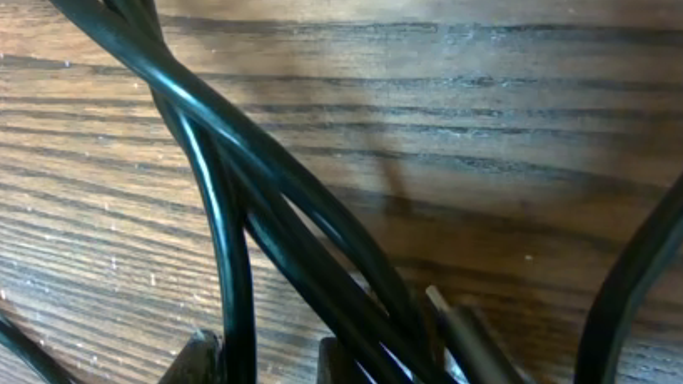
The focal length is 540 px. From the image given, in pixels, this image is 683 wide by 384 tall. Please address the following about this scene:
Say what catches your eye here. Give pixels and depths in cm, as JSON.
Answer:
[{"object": "plug", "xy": [483, 366], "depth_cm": 8.8}]

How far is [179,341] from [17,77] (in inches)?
3.13

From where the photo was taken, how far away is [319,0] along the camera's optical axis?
0.312 ft

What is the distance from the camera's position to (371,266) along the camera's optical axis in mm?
89

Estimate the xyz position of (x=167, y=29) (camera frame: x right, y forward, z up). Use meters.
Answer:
(-0.036, 0.108, 0.034)

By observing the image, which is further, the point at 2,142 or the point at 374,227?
the point at 2,142

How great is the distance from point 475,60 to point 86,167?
0.095 metres

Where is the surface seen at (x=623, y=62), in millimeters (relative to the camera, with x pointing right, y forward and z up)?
(40, 82, 19)

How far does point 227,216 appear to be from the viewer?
84 mm

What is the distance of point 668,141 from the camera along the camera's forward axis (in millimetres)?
82

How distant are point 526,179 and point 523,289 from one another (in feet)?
0.064

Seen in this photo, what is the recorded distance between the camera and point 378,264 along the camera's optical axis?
0.292 ft

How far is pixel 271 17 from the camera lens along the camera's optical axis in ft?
0.326

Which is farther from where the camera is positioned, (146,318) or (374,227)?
(146,318)

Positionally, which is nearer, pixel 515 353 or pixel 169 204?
pixel 515 353

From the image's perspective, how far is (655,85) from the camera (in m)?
0.081

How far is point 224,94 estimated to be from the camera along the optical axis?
108mm

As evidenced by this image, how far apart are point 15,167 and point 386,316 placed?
0.111m
